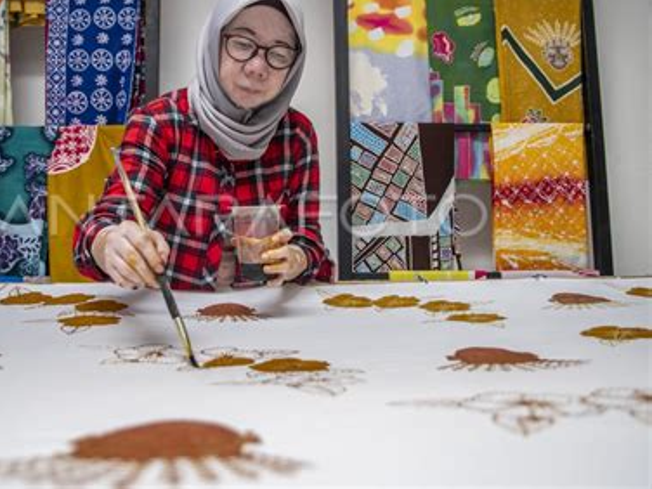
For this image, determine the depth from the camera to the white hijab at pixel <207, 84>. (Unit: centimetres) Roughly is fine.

Its depth is about 162cm.

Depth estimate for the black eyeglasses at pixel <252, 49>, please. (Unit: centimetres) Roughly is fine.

Somewhere near 157cm.

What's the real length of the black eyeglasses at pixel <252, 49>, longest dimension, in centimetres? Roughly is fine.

I make the black eyeglasses at pixel <252, 49> about 13cm.

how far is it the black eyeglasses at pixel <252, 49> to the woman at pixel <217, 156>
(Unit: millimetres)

That's roughly 203mm.

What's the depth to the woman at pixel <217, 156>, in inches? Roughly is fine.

Roughly 64in.

